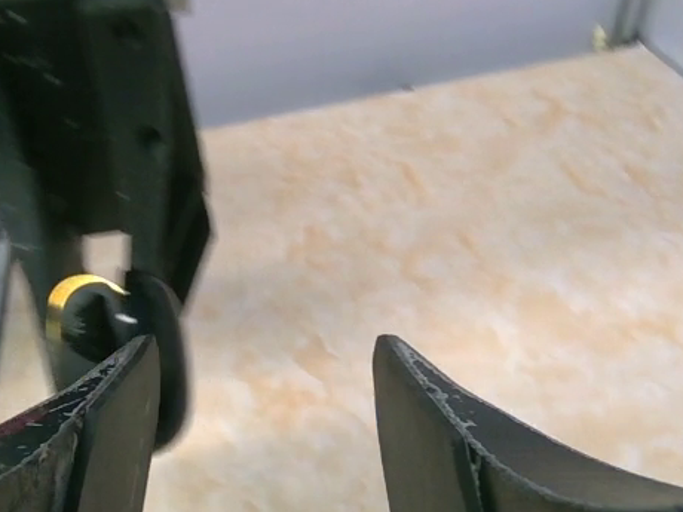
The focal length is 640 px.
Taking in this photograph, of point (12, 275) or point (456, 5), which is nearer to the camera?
point (12, 275)

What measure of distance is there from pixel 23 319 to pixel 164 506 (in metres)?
0.219

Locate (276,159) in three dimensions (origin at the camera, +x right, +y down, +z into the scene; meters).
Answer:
(-0.066, -0.097, 0.647)

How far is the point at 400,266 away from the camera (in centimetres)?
53.6

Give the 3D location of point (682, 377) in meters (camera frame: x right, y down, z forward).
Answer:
(0.230, 0.083, 0.454)

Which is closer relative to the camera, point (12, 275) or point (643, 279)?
point (643, 279)

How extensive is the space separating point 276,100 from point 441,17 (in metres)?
0.212

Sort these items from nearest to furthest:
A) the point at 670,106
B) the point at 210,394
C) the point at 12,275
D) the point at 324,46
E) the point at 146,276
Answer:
1. the point at 146,276
2. the point at 210,394
3. the point at 12,275
4. the point at 670,106
5. the point at 324,46

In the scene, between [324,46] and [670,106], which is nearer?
[670,106]

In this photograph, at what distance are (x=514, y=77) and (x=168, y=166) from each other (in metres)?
0.612

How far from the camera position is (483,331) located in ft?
1.599

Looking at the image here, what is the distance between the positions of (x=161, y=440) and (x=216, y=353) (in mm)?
318

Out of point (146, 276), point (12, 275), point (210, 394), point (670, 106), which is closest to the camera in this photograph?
point (146, 276)

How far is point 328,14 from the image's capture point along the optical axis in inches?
28.03

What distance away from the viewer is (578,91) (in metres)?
0.707

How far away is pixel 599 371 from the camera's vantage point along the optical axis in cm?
45.9

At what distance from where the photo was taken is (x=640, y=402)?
441 mm

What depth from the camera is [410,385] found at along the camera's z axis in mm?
112

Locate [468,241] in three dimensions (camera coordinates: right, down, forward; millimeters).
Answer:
(105, -12, 553)

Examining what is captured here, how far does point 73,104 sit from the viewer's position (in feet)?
0.657

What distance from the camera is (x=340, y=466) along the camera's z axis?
1.358 ft

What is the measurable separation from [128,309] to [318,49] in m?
0.612

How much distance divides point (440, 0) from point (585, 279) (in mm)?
386
